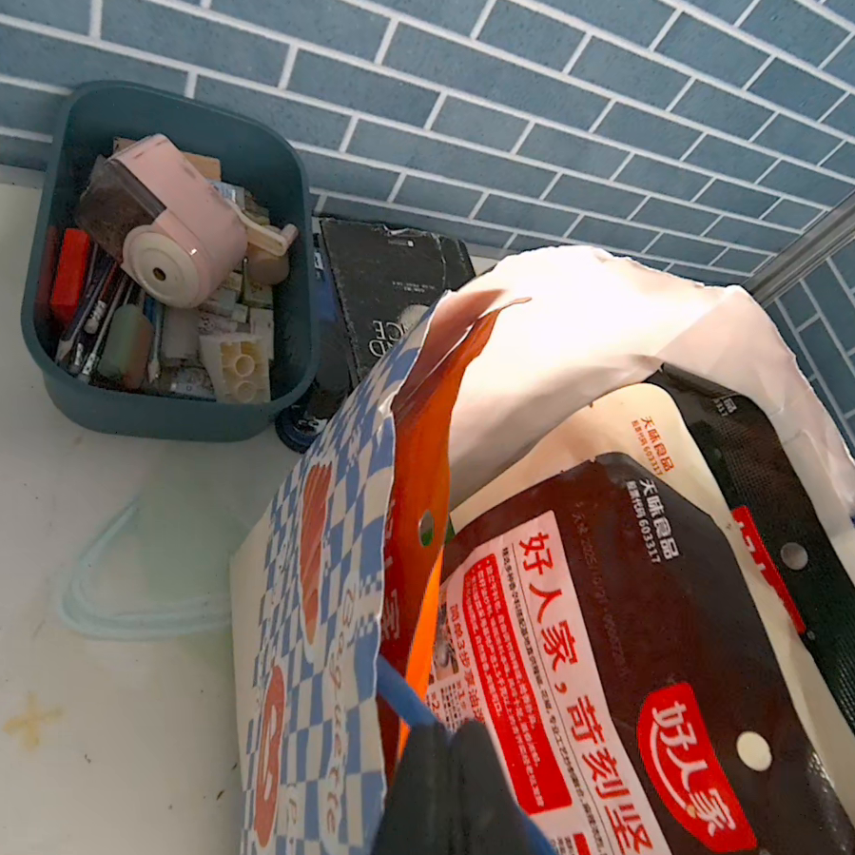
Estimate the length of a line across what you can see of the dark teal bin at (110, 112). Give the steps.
True span ≈ 24.0 cm
Edge pixels: (156, 436), (198, 102)
Apparent span = sqrt((198 - 156)^2 + (436 - 102)^2) = 337 px
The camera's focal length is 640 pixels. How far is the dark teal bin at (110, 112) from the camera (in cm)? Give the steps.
Distance = focal length * true span / apparent span = 640 * 24.0 / 337 = 45.6 cm
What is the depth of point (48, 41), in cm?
41.7
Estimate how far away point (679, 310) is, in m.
0.26
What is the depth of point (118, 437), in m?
0.40
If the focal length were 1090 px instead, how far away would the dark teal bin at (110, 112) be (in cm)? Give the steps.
Distance = focal length * true span / apparent span = 1090 * 24.0 / 337 = 77.6 cm
